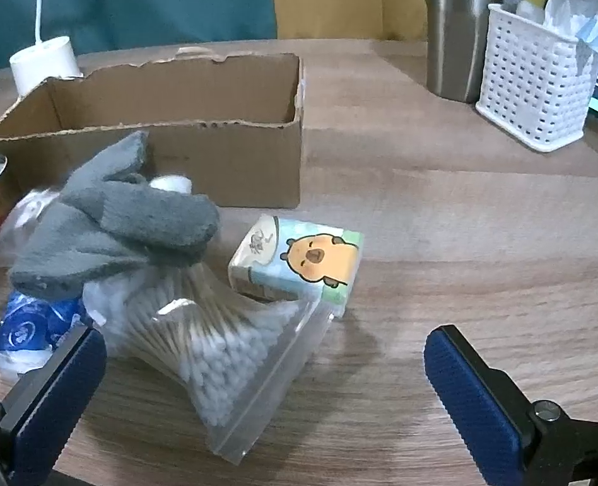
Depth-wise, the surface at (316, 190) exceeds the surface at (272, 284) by 7.9 cm.
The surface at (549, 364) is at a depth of 17.4 cm.
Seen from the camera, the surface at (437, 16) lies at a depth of 32.6 cm.
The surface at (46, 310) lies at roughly 18.2 cm from the camera.
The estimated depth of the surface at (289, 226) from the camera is 21.7 cm.
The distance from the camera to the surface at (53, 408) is 7.0 cm.
